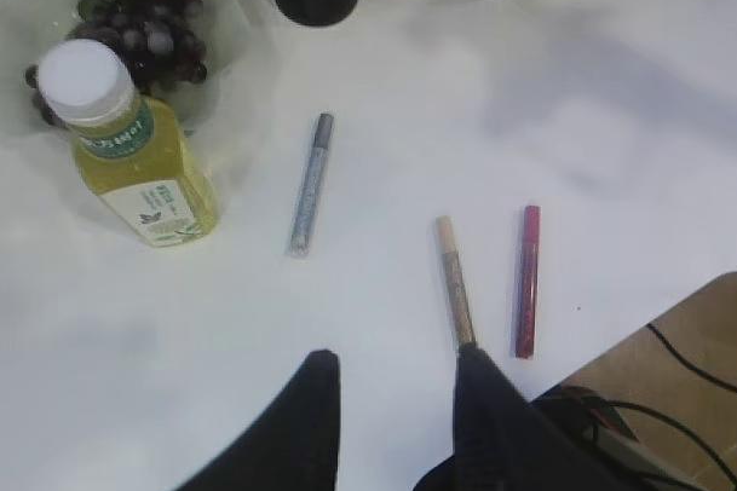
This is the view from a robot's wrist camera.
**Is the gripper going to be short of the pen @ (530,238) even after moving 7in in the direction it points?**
Yep

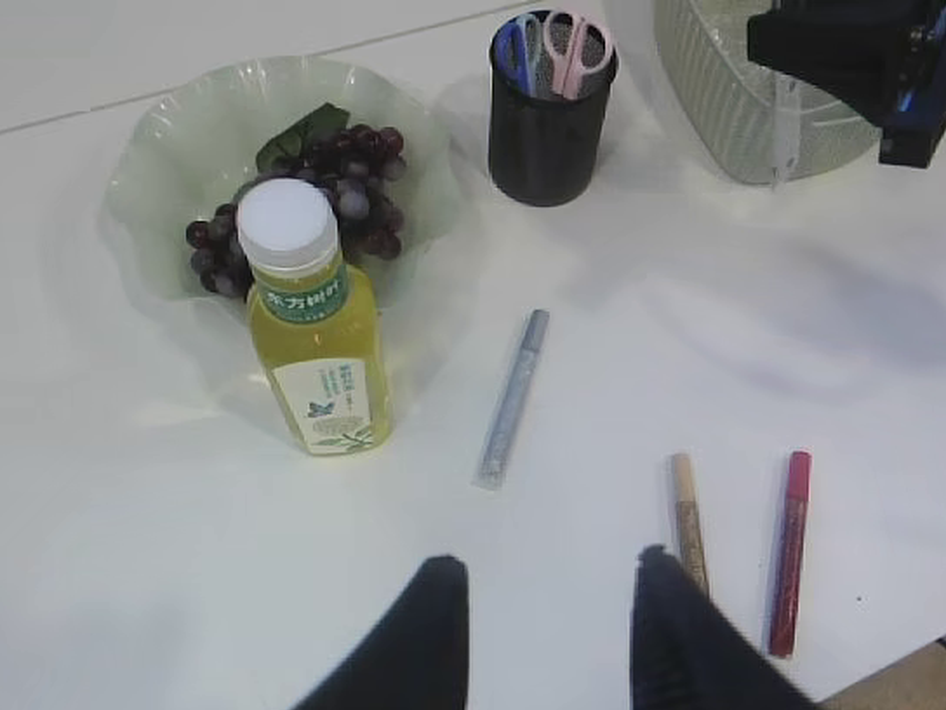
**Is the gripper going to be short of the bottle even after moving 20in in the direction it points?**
Nope

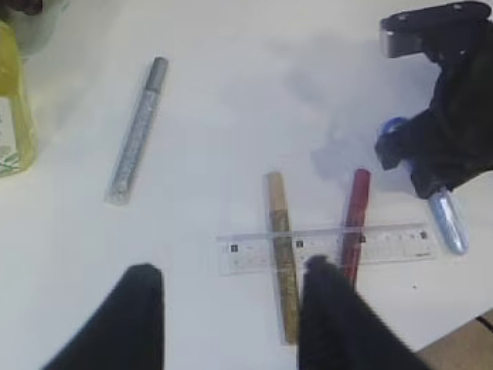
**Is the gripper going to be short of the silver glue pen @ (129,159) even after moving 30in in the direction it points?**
Nope

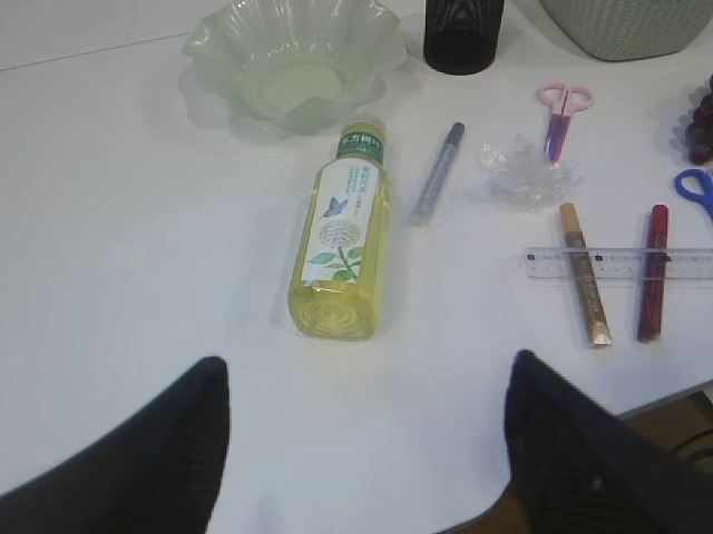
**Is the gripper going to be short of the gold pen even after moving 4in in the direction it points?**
Yep

